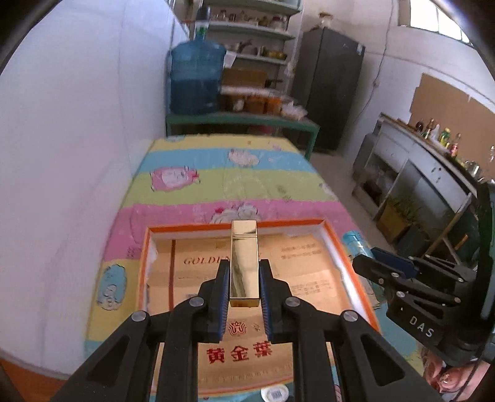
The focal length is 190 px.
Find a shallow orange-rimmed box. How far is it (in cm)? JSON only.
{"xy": [198, 228], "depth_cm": 28.1}
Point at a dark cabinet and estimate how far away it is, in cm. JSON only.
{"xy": [331, 87], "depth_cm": 149.6}
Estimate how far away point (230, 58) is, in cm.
92.2
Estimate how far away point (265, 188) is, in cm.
42.7
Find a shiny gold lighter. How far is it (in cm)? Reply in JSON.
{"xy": [243, 263], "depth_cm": 11.9}
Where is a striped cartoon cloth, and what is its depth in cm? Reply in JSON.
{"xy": [235, 182], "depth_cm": 42.5}
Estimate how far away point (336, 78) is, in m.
1.421
